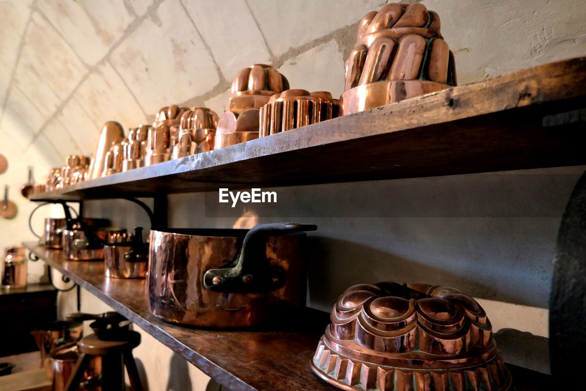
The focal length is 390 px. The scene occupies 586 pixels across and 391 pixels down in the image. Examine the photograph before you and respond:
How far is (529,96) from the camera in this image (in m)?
0.24

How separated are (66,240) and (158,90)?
0.76m

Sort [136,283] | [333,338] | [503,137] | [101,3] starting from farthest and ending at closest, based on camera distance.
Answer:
[101,3]
[136,283]
[333,338]
[503,137]

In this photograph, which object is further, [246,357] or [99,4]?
[99,4]

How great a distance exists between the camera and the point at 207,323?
0.62 m

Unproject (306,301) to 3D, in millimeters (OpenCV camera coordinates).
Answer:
(29, 221, 809)

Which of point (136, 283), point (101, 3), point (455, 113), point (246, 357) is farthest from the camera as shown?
point (101, 3)

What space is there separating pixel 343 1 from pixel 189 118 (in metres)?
0.38

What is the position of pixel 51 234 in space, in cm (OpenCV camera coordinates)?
(-128, 20, 206)

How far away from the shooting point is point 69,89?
2057 mm

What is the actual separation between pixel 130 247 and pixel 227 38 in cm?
67

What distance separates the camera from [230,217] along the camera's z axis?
3.46 ft

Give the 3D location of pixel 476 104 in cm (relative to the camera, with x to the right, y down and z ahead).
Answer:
(13, -6, 26)

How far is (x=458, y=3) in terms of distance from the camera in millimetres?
582

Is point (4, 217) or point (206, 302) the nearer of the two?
point (206, 302)

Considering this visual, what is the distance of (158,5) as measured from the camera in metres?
1.15

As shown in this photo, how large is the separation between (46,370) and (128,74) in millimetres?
1455

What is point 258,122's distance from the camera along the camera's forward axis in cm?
59

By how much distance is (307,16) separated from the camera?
2.71ft

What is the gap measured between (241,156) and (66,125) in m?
2.43

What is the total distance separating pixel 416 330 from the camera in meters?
0.38

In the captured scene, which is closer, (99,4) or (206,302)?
(206,302)

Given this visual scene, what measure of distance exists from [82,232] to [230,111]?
1244 millimetres
